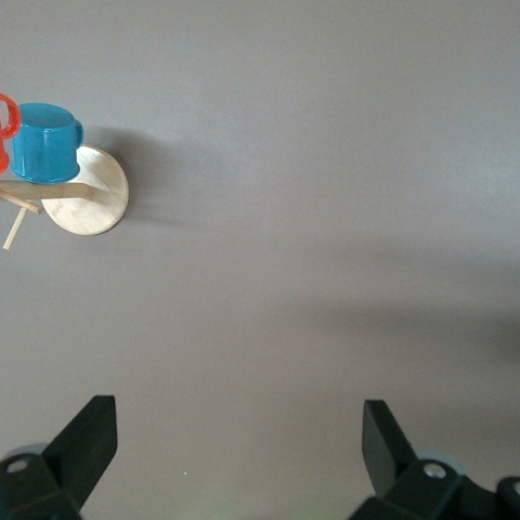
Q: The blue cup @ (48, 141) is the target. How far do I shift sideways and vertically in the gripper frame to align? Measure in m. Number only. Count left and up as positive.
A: (0.23, 0.17)
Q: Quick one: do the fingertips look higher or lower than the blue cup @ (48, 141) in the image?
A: lower
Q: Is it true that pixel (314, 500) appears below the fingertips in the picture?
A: yes
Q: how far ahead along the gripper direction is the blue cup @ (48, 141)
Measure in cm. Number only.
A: 31
